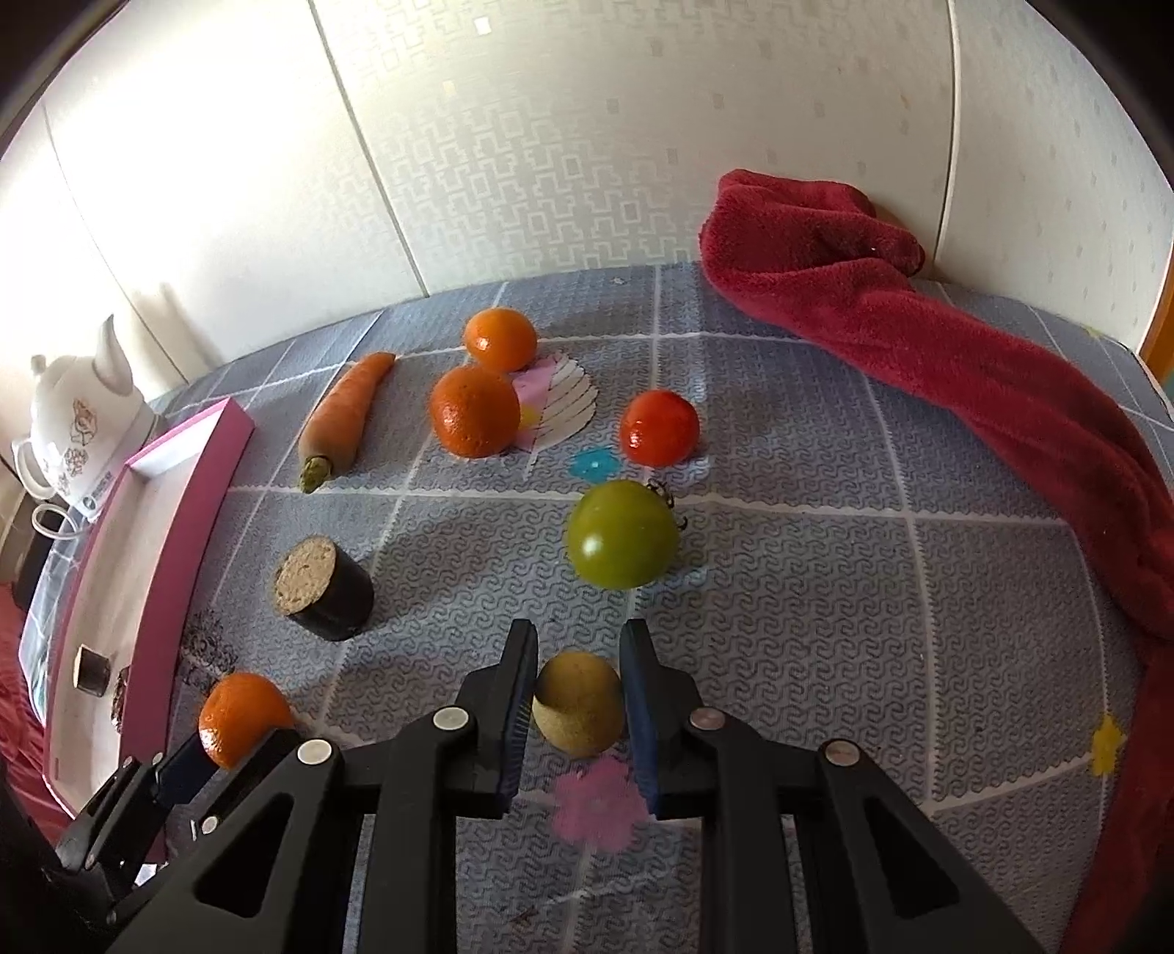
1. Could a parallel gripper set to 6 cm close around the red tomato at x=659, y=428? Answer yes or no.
yes
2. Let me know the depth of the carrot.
It's 19.9 cm away.
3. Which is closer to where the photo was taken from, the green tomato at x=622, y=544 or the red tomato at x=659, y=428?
The green tomato.
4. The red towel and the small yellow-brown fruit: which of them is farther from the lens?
The red towel is further.
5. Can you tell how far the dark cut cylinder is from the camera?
About 13.7 cm.
